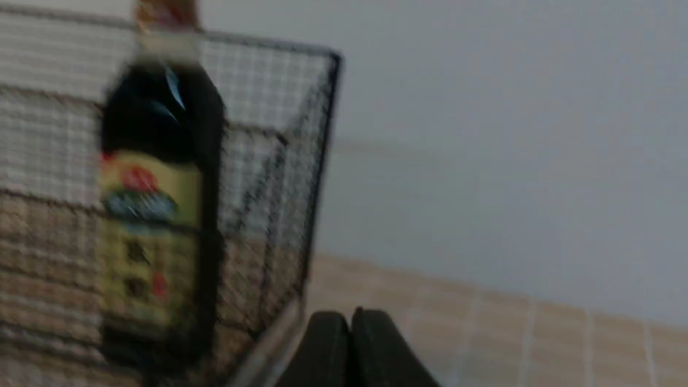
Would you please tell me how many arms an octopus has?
Eight arms
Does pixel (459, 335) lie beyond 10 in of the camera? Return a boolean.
True
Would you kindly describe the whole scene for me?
The photo is dim and blurry, with a dark bottle bearing a yellowish label in a black wire basket on the left. A plain pale wall fills the background above a brownish surface with light lines. The dark tips of a gripper show at the bottom edge.
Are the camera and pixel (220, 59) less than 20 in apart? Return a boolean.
False
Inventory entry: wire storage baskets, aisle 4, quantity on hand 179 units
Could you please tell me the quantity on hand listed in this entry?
179 units
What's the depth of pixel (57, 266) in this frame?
24.2 in
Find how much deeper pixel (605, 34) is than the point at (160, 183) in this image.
6.4 in
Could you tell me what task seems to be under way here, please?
A gripper may be about to pick up or put down something near a wire basket, though the exact task isn't clear.
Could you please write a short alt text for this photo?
A dark bottle with a yellowish label stands in a black wire basket against a plain pale wall.
